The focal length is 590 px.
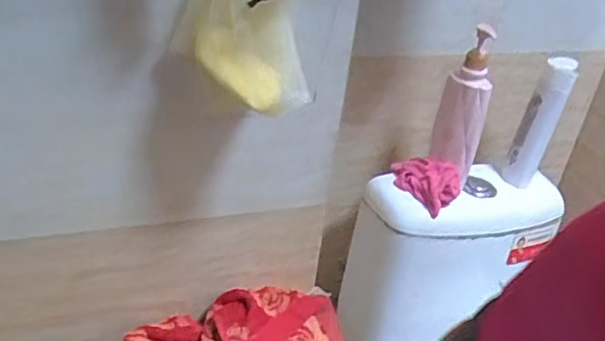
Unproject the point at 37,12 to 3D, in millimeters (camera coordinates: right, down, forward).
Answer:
(-188, -112, 414)

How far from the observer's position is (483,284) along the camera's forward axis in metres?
1.002

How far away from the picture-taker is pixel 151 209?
0.520 meters

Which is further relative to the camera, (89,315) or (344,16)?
(89,315)

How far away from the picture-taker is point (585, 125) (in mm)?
1211

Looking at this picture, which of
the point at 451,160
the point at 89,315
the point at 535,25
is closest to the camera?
the point at 89,315

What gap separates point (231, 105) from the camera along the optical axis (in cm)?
45.3

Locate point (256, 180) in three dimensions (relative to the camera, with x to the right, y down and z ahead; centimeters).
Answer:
(-4.2, 0.9, 53.4)

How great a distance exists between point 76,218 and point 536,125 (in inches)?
29.22

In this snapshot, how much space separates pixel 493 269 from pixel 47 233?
0.740m

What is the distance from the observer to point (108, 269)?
54.0cm

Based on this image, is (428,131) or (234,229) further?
(428,131)

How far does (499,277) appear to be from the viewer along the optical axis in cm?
100.2

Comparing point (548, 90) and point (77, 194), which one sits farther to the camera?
point (548, 90)

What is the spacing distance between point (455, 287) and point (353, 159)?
27.8 cm

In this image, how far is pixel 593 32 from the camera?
1.086 meters

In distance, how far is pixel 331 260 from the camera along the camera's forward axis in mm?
1191

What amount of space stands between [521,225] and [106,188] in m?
0.703

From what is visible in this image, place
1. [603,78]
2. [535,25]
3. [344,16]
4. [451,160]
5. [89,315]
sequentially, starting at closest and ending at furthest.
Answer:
1. [344,16]
2. [89,315]
3. [451,160]
4. [535,25]
5. [603,78]

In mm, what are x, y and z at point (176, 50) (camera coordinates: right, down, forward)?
(-87, -82, 402)

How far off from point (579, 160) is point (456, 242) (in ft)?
1.276

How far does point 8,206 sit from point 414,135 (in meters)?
0.736

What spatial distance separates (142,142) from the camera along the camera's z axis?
0.473 metres
